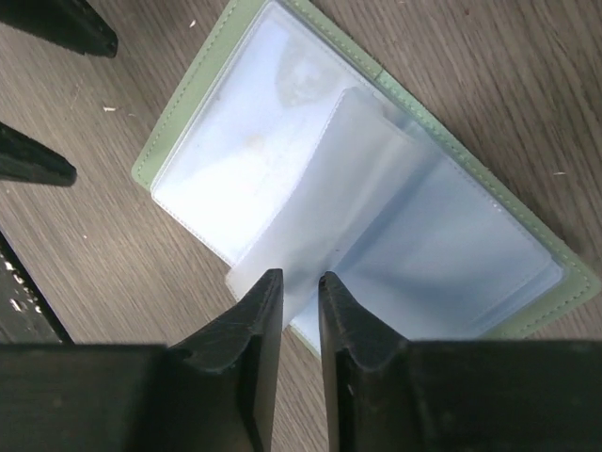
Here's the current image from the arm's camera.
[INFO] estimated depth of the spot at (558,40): 12 cm
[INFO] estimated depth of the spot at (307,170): 15 cm
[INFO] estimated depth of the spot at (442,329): 15 cm
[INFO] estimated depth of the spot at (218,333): 9 cm
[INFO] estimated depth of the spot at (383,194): 14 cm
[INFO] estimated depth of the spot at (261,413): 8 cm
